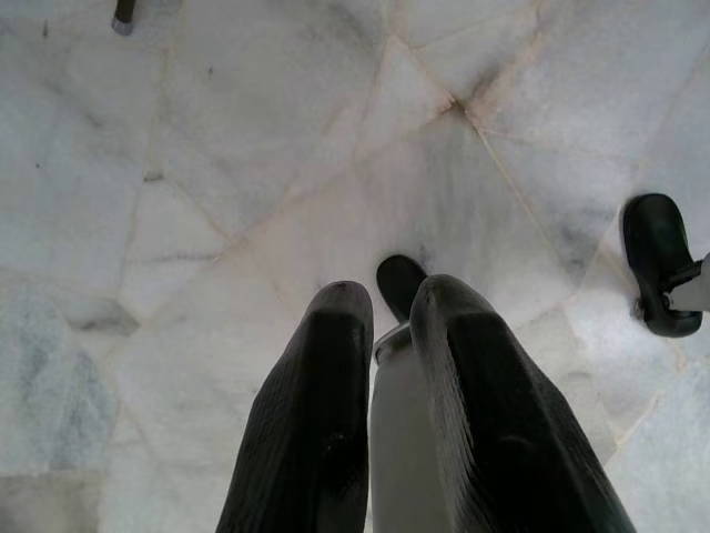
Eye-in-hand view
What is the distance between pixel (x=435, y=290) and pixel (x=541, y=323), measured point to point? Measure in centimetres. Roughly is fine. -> Best guess: 62cm.
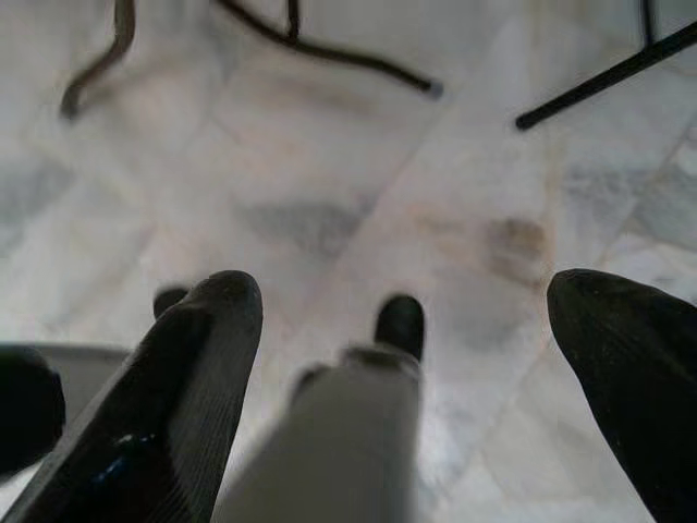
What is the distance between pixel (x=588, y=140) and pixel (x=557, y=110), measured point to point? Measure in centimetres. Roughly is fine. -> Best guess: 9cm.
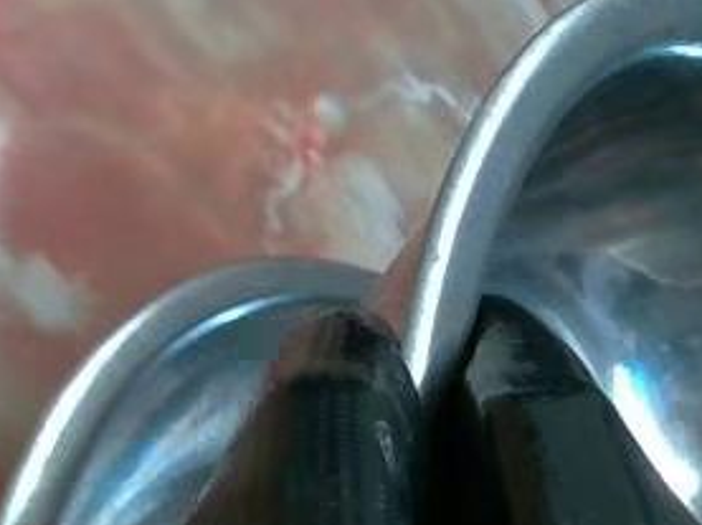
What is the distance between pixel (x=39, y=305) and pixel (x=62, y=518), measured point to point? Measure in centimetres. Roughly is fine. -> Best guess: 7cm.
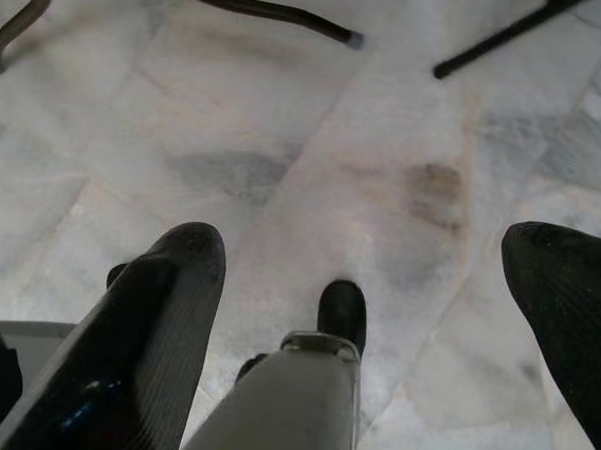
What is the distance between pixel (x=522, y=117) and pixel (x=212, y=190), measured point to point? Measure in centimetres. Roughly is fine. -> Best guess: 50cm.
